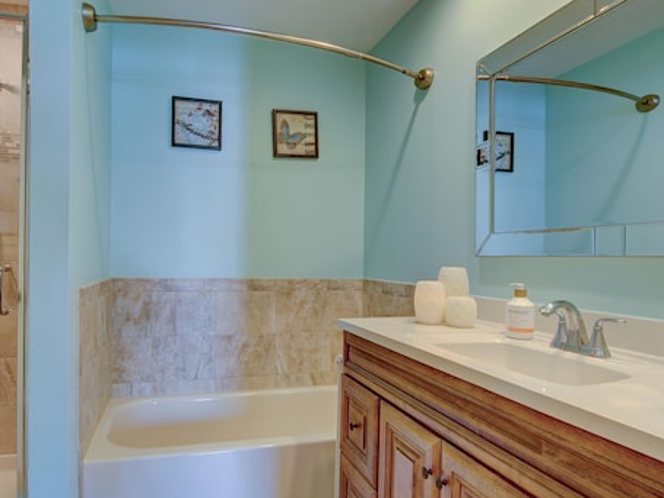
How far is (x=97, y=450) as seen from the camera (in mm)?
1473

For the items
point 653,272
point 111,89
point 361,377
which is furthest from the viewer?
point 111,89

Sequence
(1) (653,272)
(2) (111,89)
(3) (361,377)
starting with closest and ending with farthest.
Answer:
1. (1) (653,272)
2. (3) (361,377)
3. (2) (111,89)

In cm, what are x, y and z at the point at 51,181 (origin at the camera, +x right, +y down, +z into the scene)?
(-89, -21, 121)

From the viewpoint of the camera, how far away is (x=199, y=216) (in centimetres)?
222

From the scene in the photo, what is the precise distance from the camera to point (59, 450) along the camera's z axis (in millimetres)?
1213

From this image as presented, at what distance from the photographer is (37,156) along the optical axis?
3.92ft

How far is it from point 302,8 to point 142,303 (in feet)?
5.70

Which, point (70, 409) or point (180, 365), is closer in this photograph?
point (70, 409)

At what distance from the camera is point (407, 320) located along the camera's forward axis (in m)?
1.63

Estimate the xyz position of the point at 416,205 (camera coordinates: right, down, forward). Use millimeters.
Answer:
(397, -212, 2067)

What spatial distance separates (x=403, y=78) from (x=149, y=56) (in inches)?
53.6

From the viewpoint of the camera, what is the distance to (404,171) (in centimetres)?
217

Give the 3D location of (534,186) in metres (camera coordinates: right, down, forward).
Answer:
(0.67, -0.21, 1.48)

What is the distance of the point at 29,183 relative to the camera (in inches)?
47.1

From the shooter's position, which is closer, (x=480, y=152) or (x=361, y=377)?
(x=361, y=377)

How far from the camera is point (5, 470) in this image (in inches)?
78.8

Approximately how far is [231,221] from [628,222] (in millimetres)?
1748

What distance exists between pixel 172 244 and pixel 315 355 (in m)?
1.05

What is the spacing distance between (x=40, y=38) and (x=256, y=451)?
5.40ft

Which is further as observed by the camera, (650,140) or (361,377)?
(361,377)

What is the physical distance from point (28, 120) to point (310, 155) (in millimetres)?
1502

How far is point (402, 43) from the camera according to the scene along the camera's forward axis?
7.29 feet
